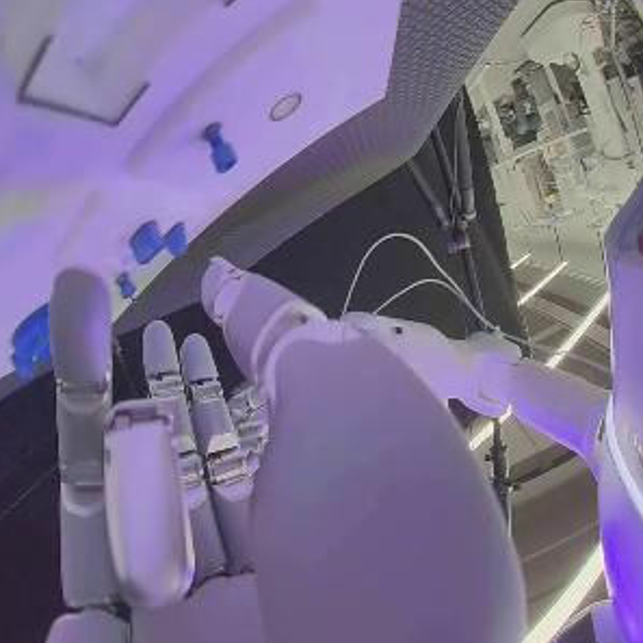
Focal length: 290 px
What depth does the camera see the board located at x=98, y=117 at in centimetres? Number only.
6.9
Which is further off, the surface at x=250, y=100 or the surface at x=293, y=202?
surface at x=293, y=202
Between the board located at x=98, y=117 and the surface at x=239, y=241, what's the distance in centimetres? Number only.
37.9
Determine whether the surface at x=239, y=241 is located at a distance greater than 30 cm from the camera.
Yes.
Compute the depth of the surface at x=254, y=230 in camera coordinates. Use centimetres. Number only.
44.8
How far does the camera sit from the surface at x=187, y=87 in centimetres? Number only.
10.6
